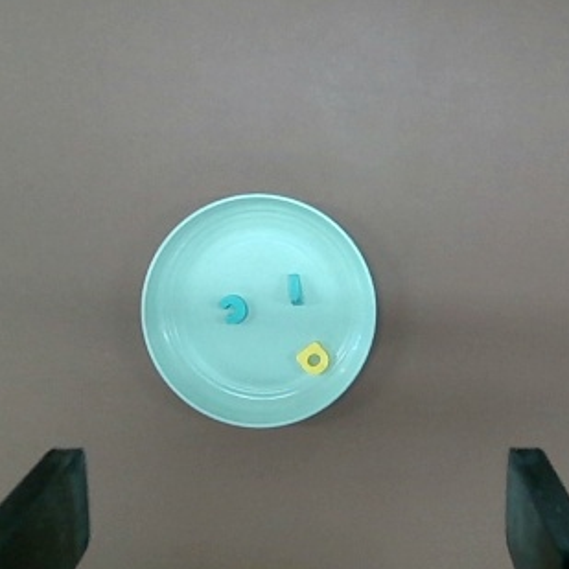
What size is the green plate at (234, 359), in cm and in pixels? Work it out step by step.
Physical size ≈ 19.5 cm
Opposite edges: (142, 311), (374, 311)
Size in pixels = 374 − 142 = 232 px
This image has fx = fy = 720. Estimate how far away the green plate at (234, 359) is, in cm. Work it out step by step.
Depth = focal length × physical size / size in pixels = 720 × 19.5 / 232 = 60.5 cm
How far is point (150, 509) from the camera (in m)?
0.63
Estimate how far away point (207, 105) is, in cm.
61.7
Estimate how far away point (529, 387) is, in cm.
62.2
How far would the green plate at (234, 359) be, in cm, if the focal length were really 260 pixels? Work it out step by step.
Depth = focal length × physical size / size in pixels = 260 × 19.5 / 232 = 21.9 cm
